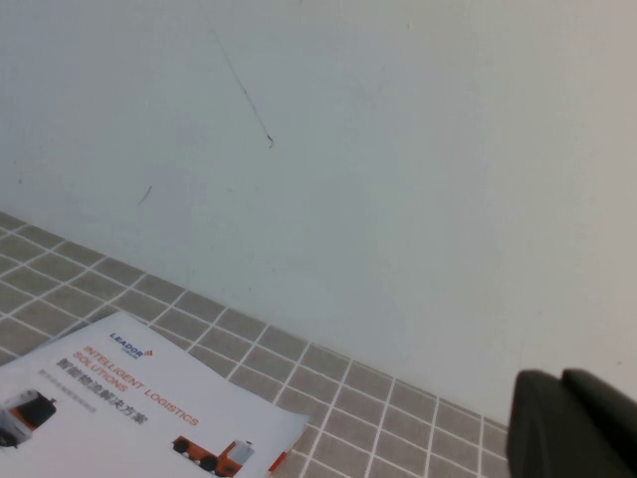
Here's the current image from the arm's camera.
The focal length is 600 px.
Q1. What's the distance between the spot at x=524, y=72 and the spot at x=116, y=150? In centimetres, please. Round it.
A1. approximately 38 cm

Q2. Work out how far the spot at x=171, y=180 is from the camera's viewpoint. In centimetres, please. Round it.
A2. approximately 59 cm

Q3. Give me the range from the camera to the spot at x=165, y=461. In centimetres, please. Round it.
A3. approximately 43 cm

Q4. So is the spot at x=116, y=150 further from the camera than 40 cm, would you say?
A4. yes

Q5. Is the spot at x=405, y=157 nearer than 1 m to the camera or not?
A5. yes

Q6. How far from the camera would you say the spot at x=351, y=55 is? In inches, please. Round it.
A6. approximately 19 in

